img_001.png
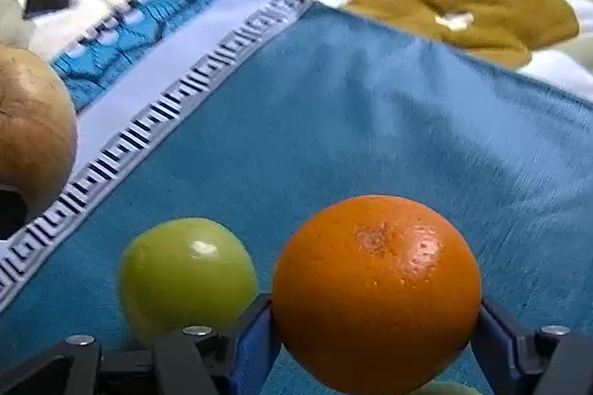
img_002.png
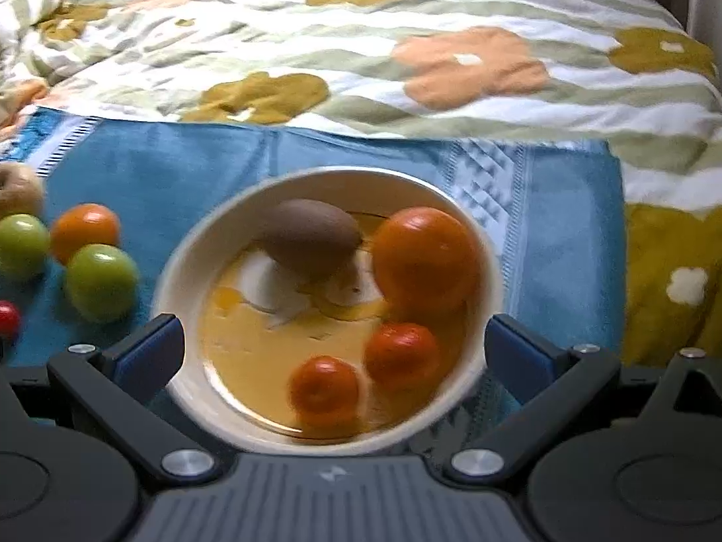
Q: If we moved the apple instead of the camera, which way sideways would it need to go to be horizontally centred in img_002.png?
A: Right
